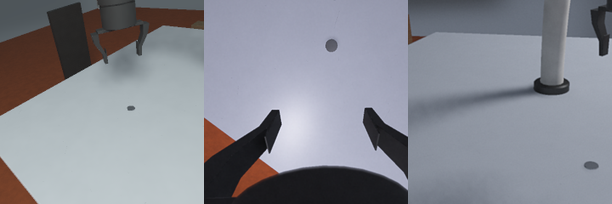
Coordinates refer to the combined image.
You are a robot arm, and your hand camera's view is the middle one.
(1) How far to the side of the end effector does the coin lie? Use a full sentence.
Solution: To be in line with the coin, the fingertips should slide 0.7 inches to the right.
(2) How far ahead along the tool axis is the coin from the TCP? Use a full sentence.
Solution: The forward distance from the fingertips along the gripper's pointing direction to the coin is 6.7 inches.
